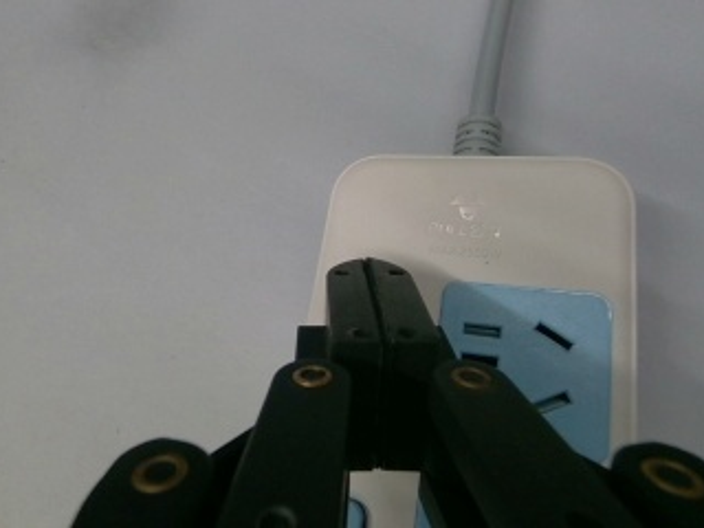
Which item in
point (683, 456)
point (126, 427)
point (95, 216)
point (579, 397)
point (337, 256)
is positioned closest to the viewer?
point (683, 456)

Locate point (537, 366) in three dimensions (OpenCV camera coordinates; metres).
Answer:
(0.037, 0.020, 0.098)

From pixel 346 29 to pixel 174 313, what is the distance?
11.7 centimetres

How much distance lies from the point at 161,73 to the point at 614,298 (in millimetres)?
178

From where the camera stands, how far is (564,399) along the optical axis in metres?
0.096

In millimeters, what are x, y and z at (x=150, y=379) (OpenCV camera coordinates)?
(-64, 37, 147)

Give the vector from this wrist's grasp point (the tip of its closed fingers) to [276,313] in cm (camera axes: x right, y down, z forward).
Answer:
(-2.3, 0.9, 3.2)

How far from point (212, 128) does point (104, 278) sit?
0.067m

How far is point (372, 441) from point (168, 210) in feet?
0.402

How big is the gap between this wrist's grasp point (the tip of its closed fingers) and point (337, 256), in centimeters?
1.0

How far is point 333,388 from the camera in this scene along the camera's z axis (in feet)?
0.220

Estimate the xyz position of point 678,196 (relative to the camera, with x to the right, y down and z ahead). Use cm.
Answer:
(8.5, -1.8, 13.1)

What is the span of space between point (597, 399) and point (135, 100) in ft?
0.617

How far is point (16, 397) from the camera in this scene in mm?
157

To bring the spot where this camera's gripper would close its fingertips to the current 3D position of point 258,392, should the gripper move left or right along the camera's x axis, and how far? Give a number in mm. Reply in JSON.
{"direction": "left", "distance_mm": 28}

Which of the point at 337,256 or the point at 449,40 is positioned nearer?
the point at 337,256

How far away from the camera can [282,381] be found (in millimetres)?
68

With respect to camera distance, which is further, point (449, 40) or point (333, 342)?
point (449, 40)

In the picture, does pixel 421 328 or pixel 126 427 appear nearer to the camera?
pixel 421 328

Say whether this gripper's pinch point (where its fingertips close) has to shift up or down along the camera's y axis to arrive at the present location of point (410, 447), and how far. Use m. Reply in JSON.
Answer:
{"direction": "down", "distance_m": 0.023}

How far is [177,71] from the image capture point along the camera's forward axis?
18.7 centimetres

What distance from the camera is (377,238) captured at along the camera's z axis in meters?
0.116

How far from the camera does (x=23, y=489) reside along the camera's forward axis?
146 millimetres

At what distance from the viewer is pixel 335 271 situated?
9.8 cm

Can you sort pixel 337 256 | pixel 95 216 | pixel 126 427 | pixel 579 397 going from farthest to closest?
pixel 95 216 → pixel 126 427 → pixel 337 256 → pixel 579 397

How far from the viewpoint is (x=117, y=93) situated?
19.1 centimetres

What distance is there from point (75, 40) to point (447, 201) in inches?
7.71
